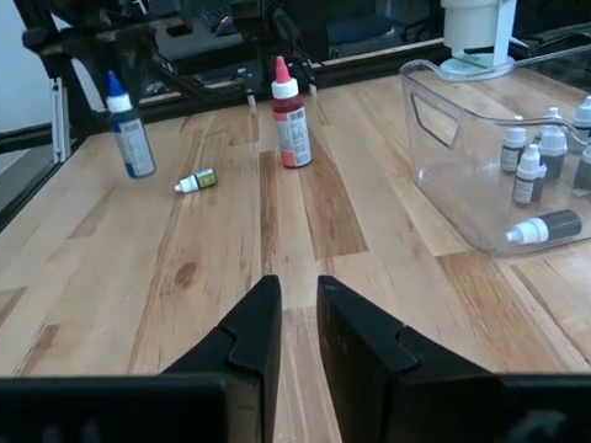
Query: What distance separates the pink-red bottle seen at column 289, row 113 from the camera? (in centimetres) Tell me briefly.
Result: About 43.4 cm.
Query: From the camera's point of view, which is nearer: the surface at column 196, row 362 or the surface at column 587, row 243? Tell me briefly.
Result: The nearer one is the surface at column 196, row 362.
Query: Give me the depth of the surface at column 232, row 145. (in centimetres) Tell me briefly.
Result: 55.7 cm.
